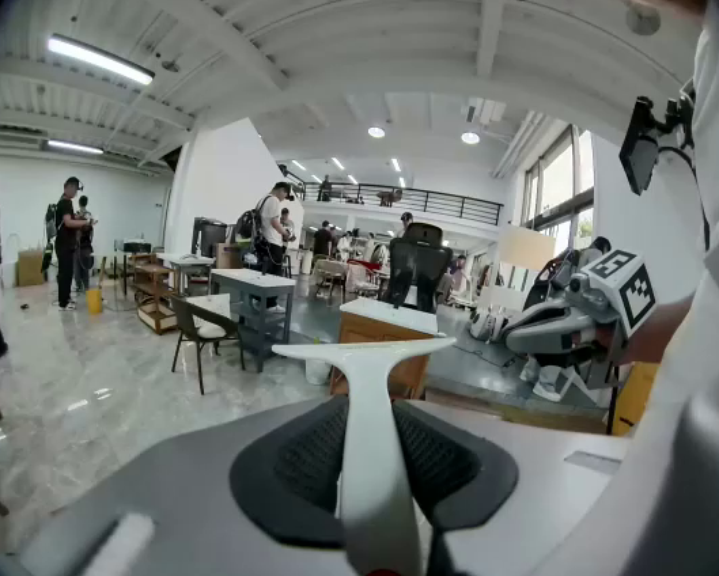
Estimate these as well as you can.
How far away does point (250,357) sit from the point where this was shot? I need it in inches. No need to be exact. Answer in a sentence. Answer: From the lens, point (250,357) is about 71 in away.
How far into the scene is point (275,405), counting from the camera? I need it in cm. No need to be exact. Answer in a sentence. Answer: Seen from the camera, point (275,405) lies at a depth of 130 cm.
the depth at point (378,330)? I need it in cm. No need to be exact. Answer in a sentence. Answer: From the lens, point (378,330) is about 124 cm away.
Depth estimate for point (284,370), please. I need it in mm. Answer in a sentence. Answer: Point (284,370) sits 1757 mm from the camera.
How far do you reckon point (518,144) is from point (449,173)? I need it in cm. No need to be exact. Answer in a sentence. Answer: The distance of point (518,144) from point (449,173) is about 251 cm.
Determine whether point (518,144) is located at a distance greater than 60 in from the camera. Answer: yes
